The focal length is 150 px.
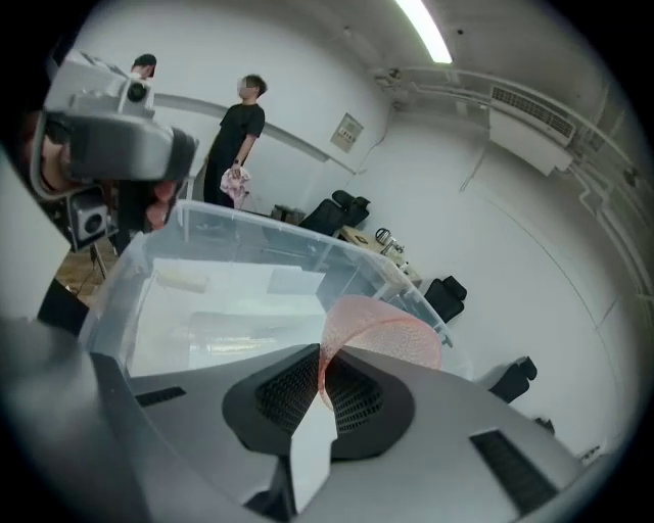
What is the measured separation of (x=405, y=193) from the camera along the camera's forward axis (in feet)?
7.28

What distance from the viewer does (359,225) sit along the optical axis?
284.8 cm

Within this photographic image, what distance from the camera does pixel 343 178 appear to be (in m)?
2.88

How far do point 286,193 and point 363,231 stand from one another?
1.56 meters

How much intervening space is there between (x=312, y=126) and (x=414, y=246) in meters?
2.42

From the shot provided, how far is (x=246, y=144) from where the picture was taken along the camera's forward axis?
48.89 inches

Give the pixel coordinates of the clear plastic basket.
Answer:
[203,275]

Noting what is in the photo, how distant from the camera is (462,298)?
60.43 inches

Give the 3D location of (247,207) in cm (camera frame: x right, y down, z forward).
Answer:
(-134.9, -97.2, 240.3)

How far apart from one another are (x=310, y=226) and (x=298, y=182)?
1257mm

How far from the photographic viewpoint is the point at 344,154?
2.49 m

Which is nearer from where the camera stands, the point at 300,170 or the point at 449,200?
the point at 449,200

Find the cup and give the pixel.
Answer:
[387, 331]

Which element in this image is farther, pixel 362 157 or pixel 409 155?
pixel 362 157

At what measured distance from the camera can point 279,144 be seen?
193.4 cm

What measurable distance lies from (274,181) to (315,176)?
2.461 feet

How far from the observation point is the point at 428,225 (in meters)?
1.98

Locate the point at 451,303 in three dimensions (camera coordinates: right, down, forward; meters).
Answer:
(1.548, 0.490, 1.587)
